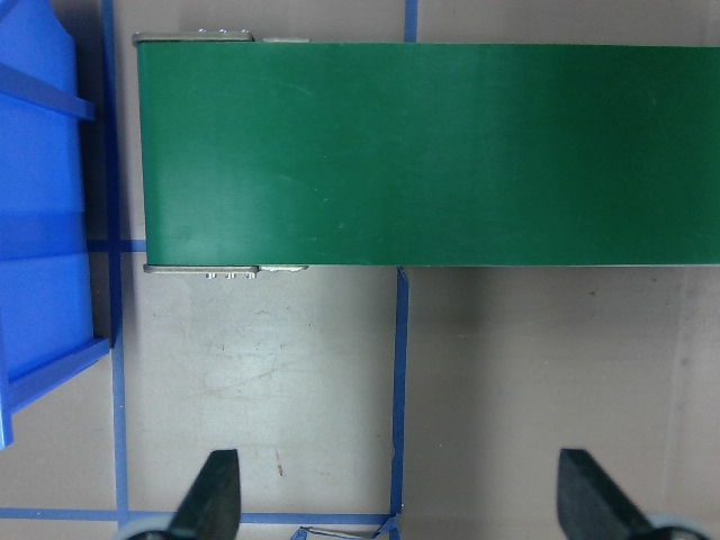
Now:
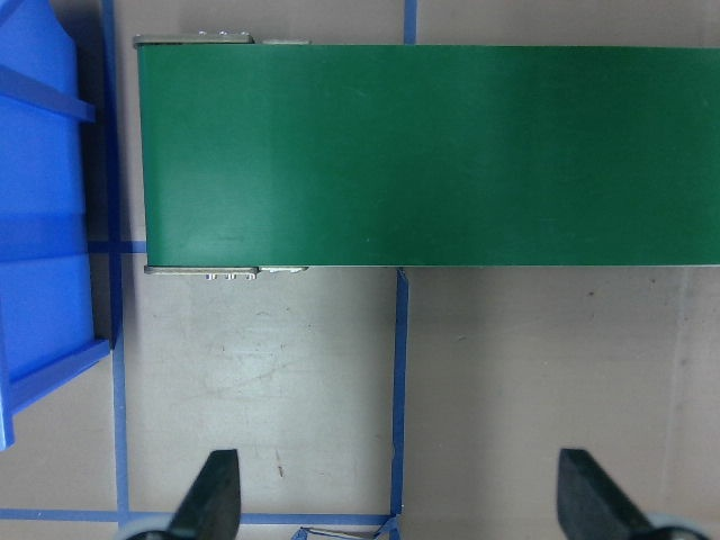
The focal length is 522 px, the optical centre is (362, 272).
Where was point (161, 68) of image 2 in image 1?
[161, 65]
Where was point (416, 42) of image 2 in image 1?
[417, 40]
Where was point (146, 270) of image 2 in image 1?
[146, 269]
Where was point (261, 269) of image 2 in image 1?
[261, 268]
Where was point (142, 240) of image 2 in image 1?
[141, 238]
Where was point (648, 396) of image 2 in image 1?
[649, 396]
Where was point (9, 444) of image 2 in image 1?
[8, 444]
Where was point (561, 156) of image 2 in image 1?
[563, 156]
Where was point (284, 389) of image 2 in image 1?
[283, 389]
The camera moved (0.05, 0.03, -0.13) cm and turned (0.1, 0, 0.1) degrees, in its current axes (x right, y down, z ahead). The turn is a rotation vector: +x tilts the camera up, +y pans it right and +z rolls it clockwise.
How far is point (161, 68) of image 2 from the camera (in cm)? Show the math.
Match in image 1: (161, 65)
Lens distortion: small
Without the rotation = (161, 65) rotated by (-0.1, 0, -0.1) degrees = (161, 66)
Parallax in y = 66 - 68 = -2 px, too small to triangulate
Depth by eye ~ 34.7 cm
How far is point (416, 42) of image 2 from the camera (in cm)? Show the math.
Match in image 1: (417, 40)
Lens distortion: small
Without the rotation = (417, 40) rotated by (-0.1, 0, -0.1) degrees = (417, 41)
Parallax in x = 417 - 416 = 1 px, too small to triangulate
Depth by eye ~ 41.5 cm
